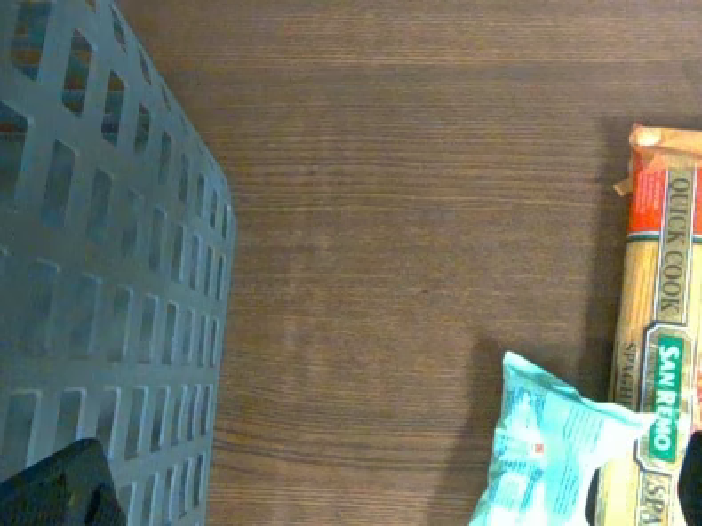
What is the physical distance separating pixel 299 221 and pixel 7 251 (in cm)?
24.1

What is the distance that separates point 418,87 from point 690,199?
0.19m

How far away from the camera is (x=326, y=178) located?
392 millimetres

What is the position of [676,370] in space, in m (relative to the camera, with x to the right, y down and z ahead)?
(0.177, 0.059, 0.298)

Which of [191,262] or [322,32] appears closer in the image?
[191,262]

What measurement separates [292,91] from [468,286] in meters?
0.18

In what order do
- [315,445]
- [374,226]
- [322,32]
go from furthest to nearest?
[322,32] > [374,226] > [315,445]

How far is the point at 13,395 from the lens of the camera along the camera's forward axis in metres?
0.16

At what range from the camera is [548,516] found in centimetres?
29.4

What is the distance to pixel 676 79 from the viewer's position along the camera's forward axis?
367 millimetres

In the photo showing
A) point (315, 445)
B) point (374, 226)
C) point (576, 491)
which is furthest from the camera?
point (374, 226)

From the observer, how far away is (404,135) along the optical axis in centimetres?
39.0

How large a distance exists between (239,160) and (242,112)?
3.6cm

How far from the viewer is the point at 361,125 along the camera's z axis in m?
0.40

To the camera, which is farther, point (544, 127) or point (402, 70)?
point (402, 70)

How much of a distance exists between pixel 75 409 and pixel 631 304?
28.3cm

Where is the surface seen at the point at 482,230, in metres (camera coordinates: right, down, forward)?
(0.085, -0.021, 0.367)

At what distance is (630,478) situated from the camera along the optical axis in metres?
0.30

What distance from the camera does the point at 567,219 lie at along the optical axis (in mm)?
360

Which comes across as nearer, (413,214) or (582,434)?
(582,434)

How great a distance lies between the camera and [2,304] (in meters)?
0.15

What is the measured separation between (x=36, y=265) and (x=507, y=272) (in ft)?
0.88

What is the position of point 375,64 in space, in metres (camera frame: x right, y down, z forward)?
(0.018, -0.139, 0.405)
